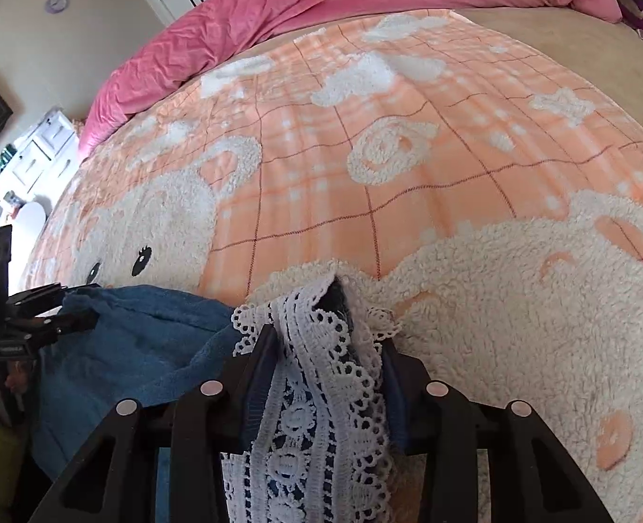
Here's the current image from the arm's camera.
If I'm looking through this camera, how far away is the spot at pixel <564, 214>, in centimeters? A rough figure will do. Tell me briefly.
The depth of the spot at pixel <564, 214> is 11 cm.
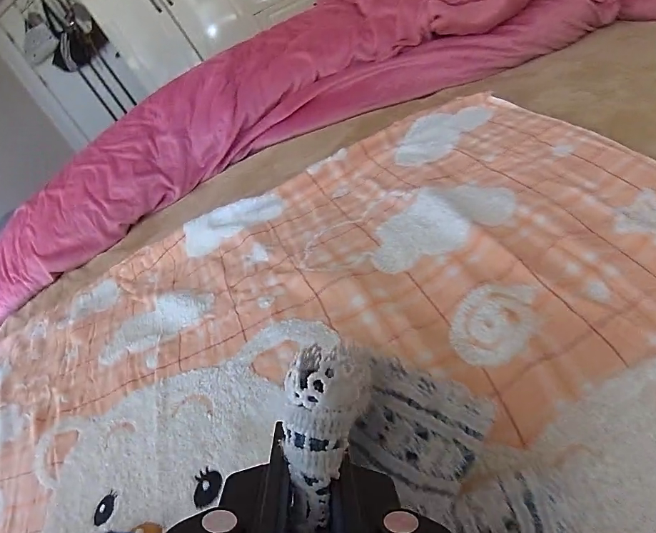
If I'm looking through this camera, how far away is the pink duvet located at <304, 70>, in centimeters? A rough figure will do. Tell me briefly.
The depth of the pink duvet located at <304, 70> is 72 cm.
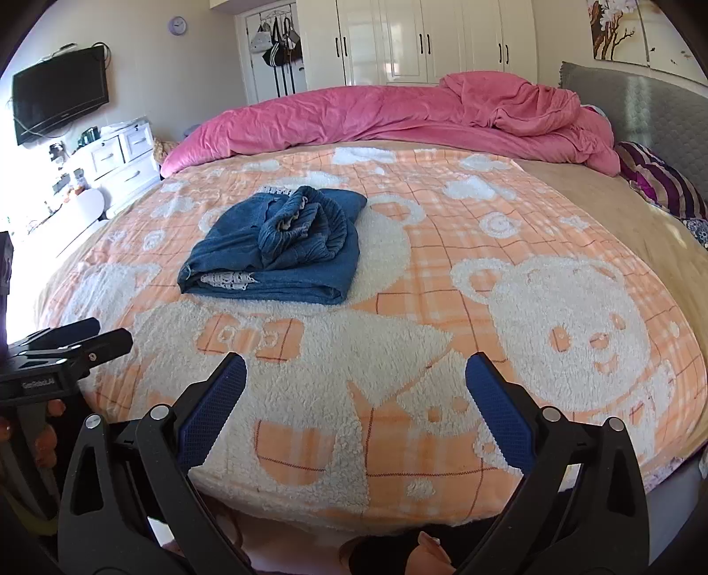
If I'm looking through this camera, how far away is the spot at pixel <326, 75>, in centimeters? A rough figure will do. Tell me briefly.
The depth of the spot at pixel <326, 75> is 212 cm.
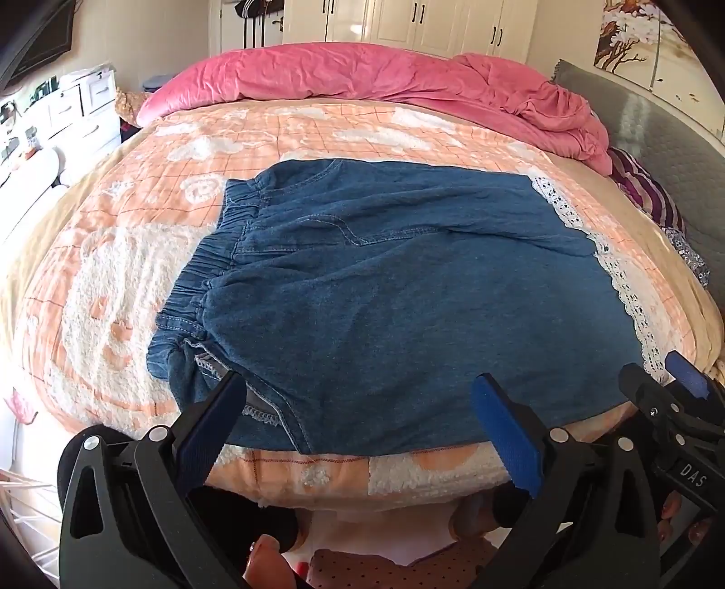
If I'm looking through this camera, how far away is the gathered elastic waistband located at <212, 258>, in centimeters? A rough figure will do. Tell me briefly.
The depth of the gathered elastic waistband located at <212, 258> is 18 cm.
